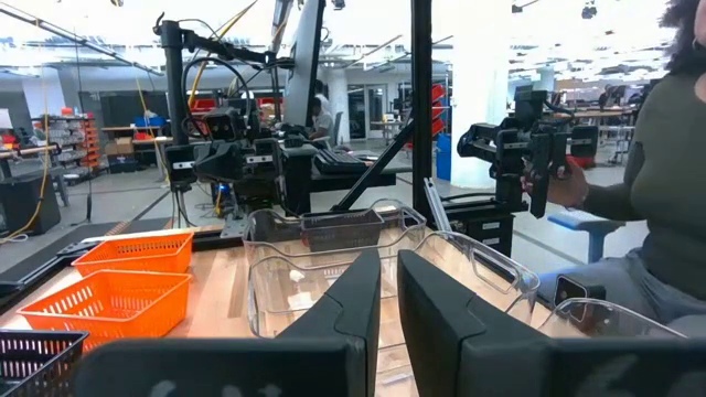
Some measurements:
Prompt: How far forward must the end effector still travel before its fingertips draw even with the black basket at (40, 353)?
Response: Around 180 millimeters to go.

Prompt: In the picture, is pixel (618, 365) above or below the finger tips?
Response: Pixel (618, 365) appears below the finger tips in the picture.

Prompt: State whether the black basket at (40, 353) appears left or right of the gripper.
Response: Left.

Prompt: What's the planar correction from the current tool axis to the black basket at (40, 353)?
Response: The gripper should go 323 millimeters to the left and 205 millimeters down.

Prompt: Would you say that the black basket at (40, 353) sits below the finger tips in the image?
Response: Yes.

